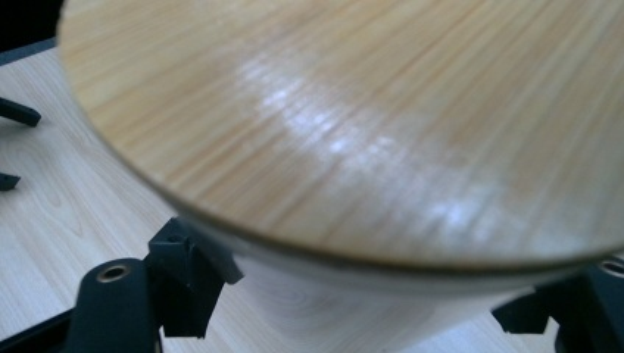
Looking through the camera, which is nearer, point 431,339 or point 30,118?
point 431,339

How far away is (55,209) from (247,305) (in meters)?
0.230

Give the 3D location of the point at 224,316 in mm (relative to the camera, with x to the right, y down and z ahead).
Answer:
(-80, 129, 292)

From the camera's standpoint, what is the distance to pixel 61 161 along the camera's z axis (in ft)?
1.211

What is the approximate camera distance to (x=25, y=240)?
314 mm

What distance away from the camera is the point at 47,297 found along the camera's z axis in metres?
0.287

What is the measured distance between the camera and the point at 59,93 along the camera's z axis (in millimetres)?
429

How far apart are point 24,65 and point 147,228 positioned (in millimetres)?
341

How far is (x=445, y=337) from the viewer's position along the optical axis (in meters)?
0.299

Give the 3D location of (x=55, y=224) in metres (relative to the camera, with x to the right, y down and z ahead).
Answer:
(-0.263, 0.049, 0.326)

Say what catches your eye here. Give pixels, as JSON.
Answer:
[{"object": "round wooden lid", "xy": [383, 116]}]

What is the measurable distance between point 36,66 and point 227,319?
0.457 meters

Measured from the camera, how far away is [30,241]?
0.313m

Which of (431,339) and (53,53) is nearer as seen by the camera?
(431,339)

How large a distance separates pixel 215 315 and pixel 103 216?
0.162 metres

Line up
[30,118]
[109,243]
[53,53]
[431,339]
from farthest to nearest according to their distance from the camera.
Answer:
1. [53,53]
2. [30,118]
3. [109,243]
4. [431,339]

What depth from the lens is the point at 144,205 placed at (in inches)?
13.71

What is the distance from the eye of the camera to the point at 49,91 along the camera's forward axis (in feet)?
1.408
